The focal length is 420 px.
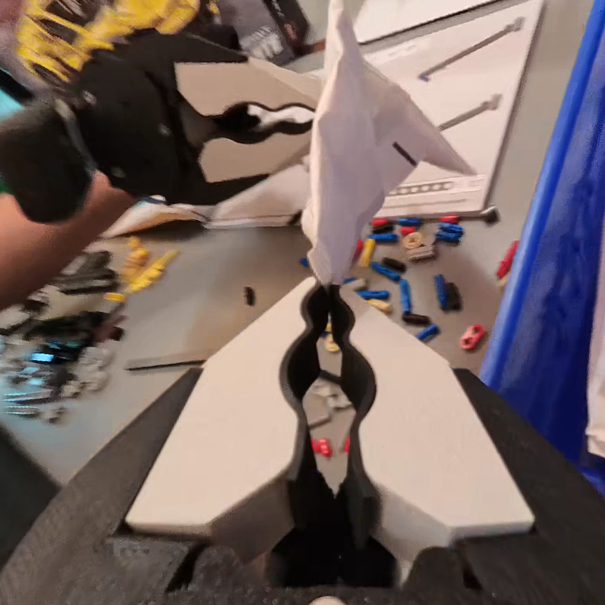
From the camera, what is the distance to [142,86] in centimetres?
24.8

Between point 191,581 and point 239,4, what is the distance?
21.34 inches

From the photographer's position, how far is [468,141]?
287mm

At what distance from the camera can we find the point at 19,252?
0.396 metres

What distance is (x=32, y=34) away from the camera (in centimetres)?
56.6

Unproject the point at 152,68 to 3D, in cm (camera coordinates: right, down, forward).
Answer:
(-7.8, -12.3, 24.7)

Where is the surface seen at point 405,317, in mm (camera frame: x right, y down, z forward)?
(63, 12, 245)

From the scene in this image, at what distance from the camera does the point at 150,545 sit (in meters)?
0.061

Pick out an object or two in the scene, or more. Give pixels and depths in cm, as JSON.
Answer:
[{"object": "blue bin", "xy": [556, 211], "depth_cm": 12.6}]

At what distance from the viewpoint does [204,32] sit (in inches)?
10.22

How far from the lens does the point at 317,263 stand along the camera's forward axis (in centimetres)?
12.0

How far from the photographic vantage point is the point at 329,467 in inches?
8.99

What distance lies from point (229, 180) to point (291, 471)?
0.754 ft

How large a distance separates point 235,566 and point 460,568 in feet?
0.102

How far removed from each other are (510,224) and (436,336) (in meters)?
0.080
